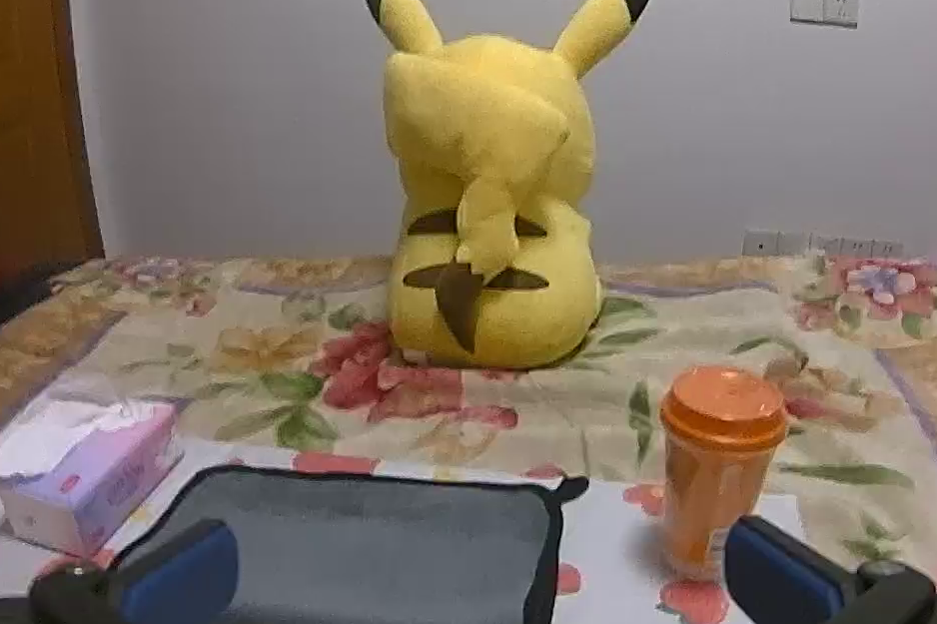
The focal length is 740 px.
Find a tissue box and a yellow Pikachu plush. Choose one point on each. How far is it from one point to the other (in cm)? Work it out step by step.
Tissue box: pixel (68, 508), depth ≈ 47.3 cm
Yellow Pikachu plush: pixel (489, 121), depth ≈ 69.5 cm
Gap in the image plane ≈ 46.0 cm
Depth gap = 69.5 − 47.3 = 22.2 cm
Total distance = √(gap in the image plane² + depth gap²) = √(46.0² + 22.2²) = 51.1 cm
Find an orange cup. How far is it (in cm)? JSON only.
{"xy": [722, 418], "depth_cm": 42.1}
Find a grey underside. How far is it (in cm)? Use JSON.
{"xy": [379, 571], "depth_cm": 47.8}
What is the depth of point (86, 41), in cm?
175.1
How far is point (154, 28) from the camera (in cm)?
171.7
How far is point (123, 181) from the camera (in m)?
1.929
